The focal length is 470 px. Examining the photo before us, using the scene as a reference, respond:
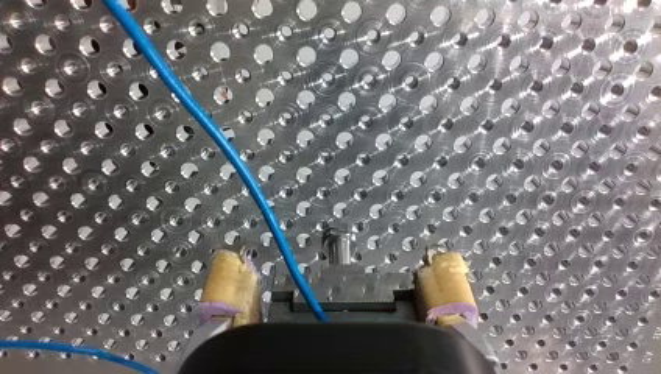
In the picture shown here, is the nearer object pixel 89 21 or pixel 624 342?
pixel 89 21

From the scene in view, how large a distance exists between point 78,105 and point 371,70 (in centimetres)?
14.3

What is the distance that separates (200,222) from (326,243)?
0.07 meters

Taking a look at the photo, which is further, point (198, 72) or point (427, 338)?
point (198, 72)

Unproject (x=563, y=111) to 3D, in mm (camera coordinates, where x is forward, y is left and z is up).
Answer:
(230, -113, 43)

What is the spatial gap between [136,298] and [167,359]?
0.159ft

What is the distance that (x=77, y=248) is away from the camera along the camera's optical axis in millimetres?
266

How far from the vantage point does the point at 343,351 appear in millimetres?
81

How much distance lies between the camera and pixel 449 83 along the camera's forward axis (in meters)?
0.23

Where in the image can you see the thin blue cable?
[239, 165]

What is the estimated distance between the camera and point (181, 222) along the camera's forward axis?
0.26 m

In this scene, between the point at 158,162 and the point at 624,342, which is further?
the point at 624,342

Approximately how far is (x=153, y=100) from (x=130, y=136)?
0.075ft

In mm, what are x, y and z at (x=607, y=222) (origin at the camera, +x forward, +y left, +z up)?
(257, -150, -12)

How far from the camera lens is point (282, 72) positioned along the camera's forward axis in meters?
0.22

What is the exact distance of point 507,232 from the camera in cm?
26.0

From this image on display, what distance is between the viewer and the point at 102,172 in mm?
243

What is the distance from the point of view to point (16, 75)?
0.22m
